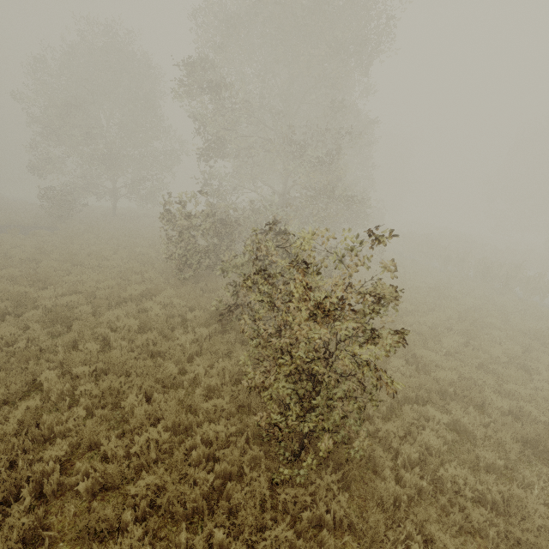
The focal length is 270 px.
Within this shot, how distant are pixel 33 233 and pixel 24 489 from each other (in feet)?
59.2

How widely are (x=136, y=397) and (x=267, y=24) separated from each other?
698 inches

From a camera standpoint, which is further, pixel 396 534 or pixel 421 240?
pixel 421 240

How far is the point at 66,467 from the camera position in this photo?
183 inches

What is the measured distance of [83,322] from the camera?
7.83 m

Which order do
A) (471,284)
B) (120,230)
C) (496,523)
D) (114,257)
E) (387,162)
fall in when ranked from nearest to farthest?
(496,523)
(114,257)
(471,284)
(120,230)
(387,162)

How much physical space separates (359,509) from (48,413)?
20.3 feet

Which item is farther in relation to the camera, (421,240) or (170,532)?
(421,240)

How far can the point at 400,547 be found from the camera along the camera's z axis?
3717 mm

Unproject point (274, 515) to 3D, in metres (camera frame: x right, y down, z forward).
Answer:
(-0.01, 3.56, 4.05)

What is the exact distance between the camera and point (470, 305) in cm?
1314

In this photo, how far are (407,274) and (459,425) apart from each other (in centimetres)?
1221

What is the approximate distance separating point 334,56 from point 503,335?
15.7 metres

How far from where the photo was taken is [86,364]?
22.1ft

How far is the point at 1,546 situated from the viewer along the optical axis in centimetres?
331

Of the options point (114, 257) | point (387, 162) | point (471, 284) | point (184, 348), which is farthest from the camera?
point (387, 162)

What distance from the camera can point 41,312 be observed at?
871cm

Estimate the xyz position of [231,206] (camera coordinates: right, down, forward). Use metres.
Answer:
(-2.15, -3.38, 13.61)

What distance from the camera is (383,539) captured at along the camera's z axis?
4145mm

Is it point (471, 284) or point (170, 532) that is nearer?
point (170, 532)

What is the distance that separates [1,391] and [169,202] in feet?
29.4

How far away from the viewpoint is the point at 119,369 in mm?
6672
